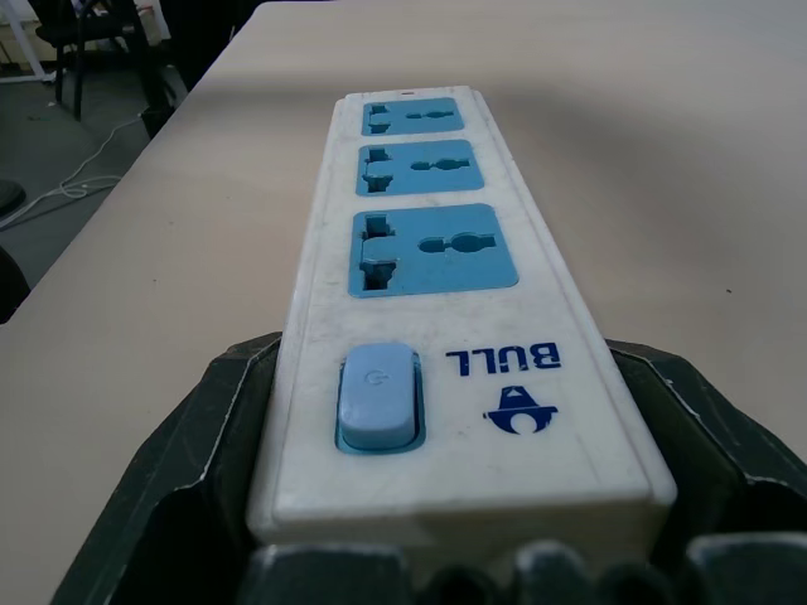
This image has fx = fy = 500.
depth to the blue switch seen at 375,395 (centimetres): 6.8
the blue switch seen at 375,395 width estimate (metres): 0.012
